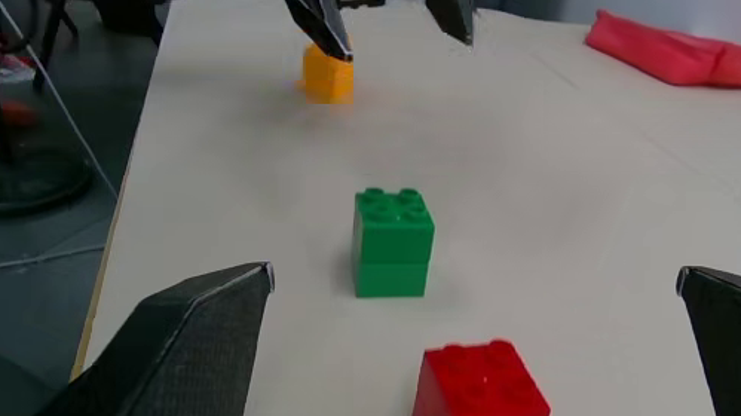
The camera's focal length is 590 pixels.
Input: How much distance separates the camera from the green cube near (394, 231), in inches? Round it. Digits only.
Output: 9
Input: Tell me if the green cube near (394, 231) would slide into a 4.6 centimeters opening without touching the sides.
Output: Yes
